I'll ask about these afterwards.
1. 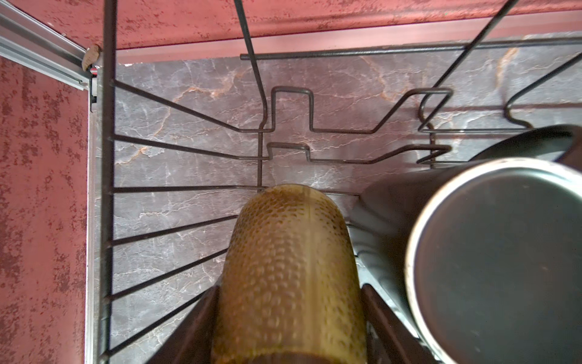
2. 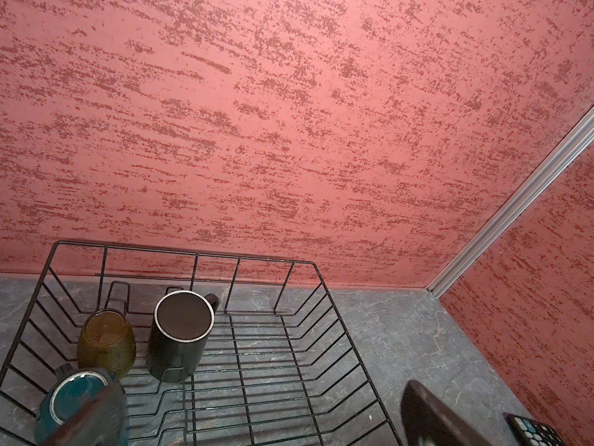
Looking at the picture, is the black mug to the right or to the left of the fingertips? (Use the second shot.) left
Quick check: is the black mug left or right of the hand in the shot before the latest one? right
